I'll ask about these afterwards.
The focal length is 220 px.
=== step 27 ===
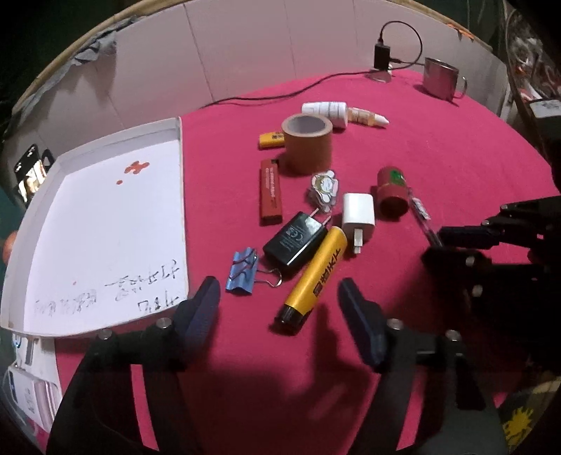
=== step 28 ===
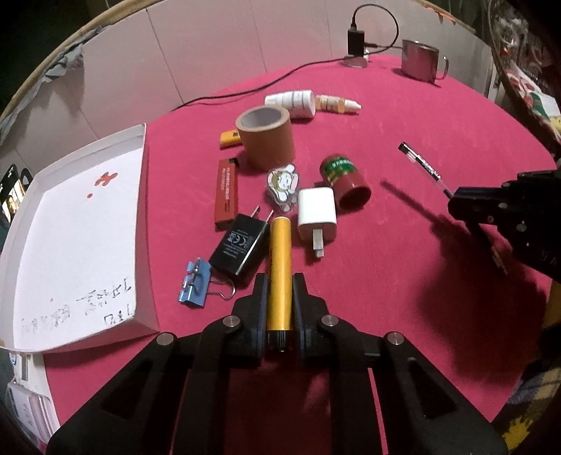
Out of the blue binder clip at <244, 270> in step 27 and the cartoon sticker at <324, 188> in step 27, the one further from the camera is the cartoon sticker.
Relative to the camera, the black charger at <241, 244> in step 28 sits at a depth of 14 centimetres.
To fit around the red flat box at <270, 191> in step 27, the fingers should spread 2 centimetres.
